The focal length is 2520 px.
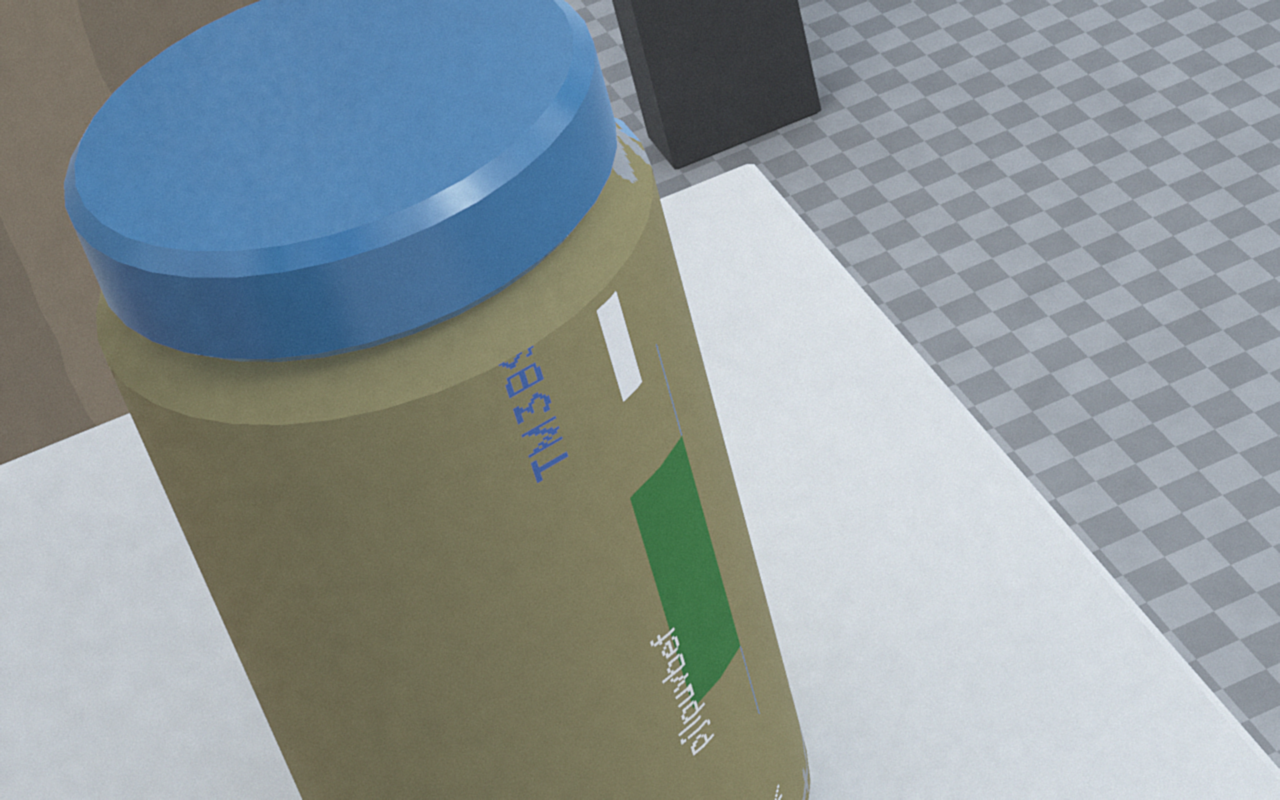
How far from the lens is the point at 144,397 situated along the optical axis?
0.933 ft

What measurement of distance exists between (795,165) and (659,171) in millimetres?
126

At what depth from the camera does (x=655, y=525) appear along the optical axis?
11.78 inches

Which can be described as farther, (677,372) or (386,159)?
(677,372)

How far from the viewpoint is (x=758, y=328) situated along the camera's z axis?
0.451 metres

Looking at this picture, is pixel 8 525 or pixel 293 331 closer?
pixel 293 331

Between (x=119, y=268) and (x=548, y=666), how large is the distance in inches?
2.72

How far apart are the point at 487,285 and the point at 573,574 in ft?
0.131

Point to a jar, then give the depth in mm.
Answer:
[434, 406], 273 mm

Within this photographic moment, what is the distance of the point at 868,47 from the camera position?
2.328m

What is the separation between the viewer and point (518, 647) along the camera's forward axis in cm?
29.5

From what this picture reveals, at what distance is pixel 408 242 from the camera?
0.265m

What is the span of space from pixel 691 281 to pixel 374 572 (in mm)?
189

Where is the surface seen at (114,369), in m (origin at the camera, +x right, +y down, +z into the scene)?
(-0.060, -0.004, 0.290)

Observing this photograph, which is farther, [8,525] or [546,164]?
[8,525]

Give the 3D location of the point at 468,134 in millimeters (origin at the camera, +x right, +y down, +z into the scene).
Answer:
(-19, -29, 274)

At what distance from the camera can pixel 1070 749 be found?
35.5cm

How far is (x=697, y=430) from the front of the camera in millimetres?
306
